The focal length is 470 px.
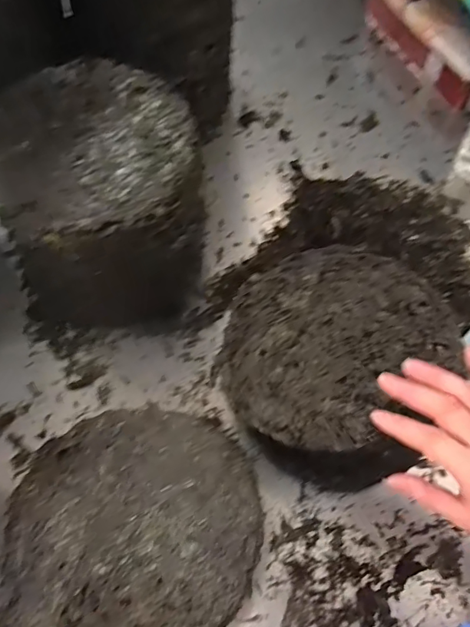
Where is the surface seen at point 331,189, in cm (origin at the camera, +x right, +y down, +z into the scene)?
(13.3, -16.2, 67.3)

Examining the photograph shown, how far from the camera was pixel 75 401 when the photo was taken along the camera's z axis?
0.52 metres

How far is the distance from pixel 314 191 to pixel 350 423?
391 millimetres

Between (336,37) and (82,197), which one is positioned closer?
(82,197)

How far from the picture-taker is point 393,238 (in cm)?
61.5

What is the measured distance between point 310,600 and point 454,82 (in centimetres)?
76.3

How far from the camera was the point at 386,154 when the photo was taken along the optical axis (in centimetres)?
71.0

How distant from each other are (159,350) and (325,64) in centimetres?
56.0

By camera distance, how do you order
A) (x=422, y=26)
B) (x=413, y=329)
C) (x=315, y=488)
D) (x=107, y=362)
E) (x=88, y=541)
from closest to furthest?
1. (x=88, y=541)
2. (x=413, y=329)
3. (x=315, y=488)
4. (x=107, y=362)
5. (x=422, y=26)

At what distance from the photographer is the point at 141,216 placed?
1.408 ft

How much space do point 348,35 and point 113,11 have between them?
1.403 feet

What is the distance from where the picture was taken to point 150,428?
0.40 m

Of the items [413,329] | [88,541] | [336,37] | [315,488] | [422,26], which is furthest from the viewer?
[336,37]

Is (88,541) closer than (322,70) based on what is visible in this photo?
Yes

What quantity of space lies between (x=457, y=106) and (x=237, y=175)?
1.193 feet

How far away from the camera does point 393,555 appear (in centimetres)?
41.4

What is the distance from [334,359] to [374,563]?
20.6 cm

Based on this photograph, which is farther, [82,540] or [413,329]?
[413,329]

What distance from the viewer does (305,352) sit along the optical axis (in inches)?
16.22

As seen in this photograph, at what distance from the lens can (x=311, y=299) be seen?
439 millimetres

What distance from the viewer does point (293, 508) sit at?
1.452 feet

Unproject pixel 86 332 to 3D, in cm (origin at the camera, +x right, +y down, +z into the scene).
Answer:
(-17.2, 2.7, 56.6)

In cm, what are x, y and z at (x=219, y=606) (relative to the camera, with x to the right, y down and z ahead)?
(-1.2, 21.5, 31.3)
